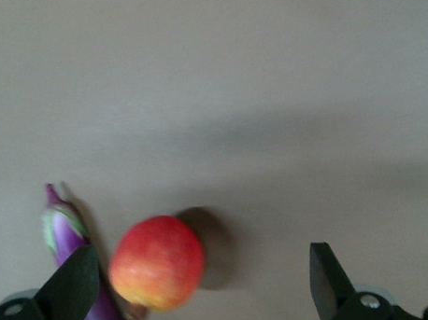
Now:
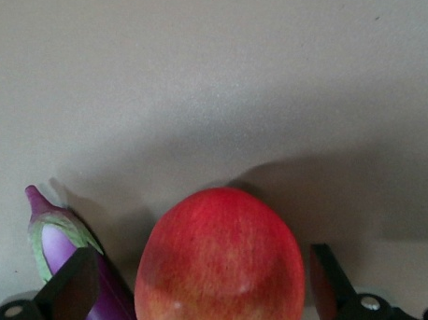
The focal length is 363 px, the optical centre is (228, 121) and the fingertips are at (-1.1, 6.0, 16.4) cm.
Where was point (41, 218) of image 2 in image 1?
[53, 207]
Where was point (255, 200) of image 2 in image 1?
[183, 225]
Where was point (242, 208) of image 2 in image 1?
[174, 230]
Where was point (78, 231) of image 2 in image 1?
[75, 219]
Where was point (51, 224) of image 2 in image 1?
[59, 212]
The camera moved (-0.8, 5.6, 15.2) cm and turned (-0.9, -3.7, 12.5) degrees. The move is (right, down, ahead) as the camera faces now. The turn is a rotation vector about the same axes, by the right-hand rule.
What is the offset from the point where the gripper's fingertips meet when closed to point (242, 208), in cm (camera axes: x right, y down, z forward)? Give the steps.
Match in image 1: (174, 230)
Lens distortion: small
Corrected for the turn = (174, 230) rotated by (0.9, 3.7, -12.5) degrees = (222, 230)
Shift in y = 230 − 208 = 22 px
Pixels from centre = 230 − 121 = 109 px
Depth = (focal length × move down − pixels from centre × move ahead) / shift = (363 × 5.6 − 109 × 15.2) / 22 = (2032.8 − 1656.8) / 22 = 376 / 22 = 17.1 cm
Right of the camera = (x − centre x) × depth / focal length = (242 − 228) × 17.1 / 363 = 0.7 cm
Down from the camera = (y − centre y) × depth / focal length = (208 − 121) × 17.1 / 363 = 4.1 cm
Offset = (right, down, depth) − fingertips = (0.7, 4.1, 17.1) − (-1.1, 6.0, 16.4) = (1.8, -1.9, 0.7) cm
Between the fingers? no
